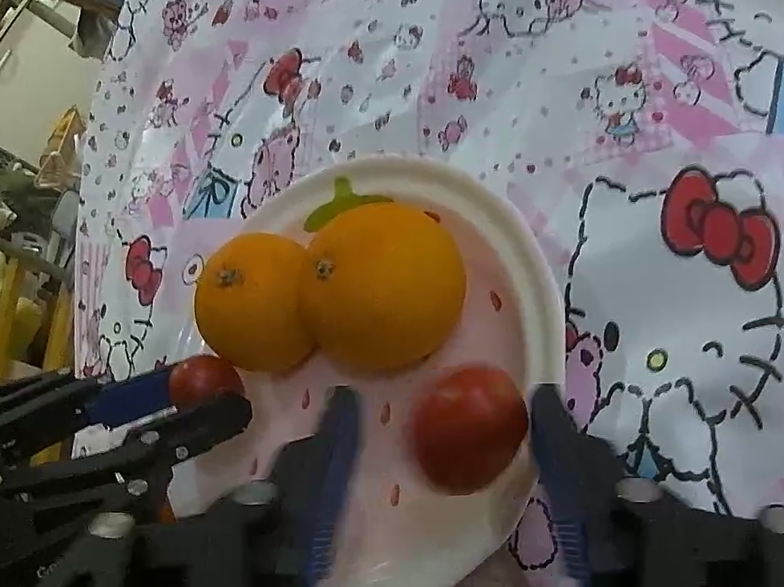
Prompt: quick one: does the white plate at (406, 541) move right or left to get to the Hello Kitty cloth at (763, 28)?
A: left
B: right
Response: B

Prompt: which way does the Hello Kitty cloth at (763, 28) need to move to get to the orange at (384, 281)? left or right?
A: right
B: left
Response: B

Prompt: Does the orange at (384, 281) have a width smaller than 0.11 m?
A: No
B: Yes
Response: B

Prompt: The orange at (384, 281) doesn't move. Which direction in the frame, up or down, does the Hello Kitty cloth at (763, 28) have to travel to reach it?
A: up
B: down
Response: B

